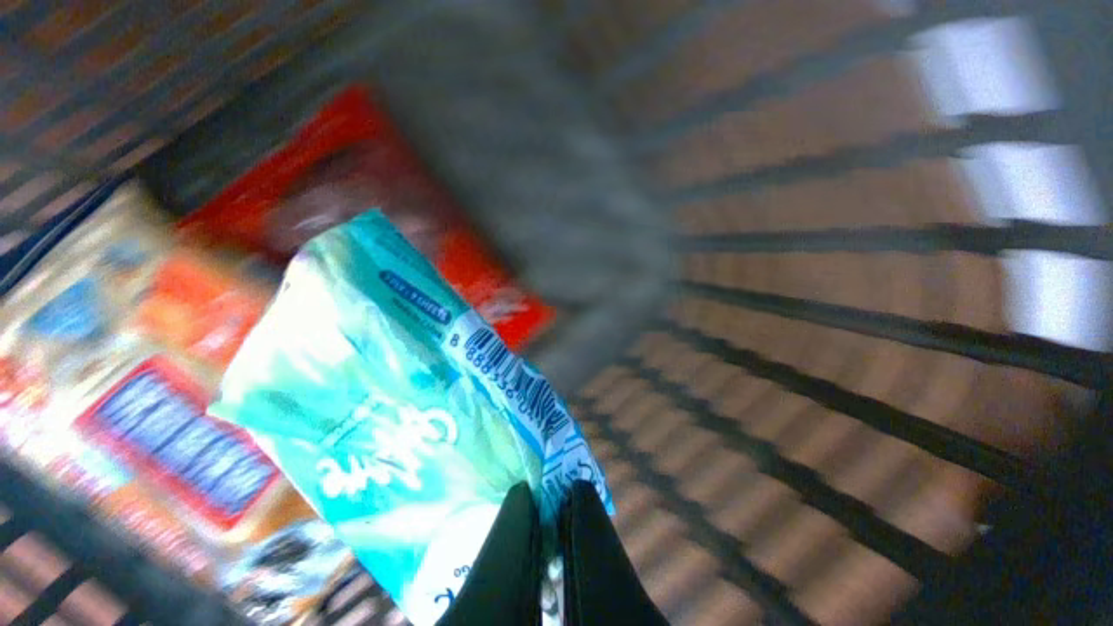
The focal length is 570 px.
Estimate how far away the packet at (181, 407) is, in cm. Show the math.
Physical size ≈ 13.3 cm
Endpoints: (101, 516), (272, 285)
Size in the image = √((272 - 101)² + (516 - 285)²) = 287 px
Distance from the camera = focal length · physical size / size in the image = 570 · 13.3 / 287 = 26.4 cm
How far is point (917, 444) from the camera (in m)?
0.19
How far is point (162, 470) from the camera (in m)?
0.26
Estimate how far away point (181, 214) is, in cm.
27.5
